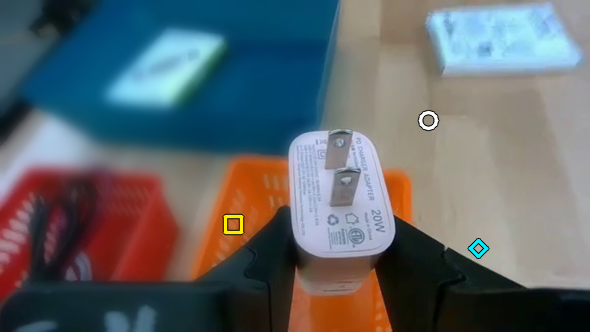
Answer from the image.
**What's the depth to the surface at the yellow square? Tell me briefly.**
It's about 19.3 cm away.

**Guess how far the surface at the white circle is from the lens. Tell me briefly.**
The camera is 26.6 cm from the surface at the white circle.

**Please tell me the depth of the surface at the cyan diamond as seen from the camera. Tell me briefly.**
The depth is 20.3 cm.

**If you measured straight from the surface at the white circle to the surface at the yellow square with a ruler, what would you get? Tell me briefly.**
I get 19.1 cm.

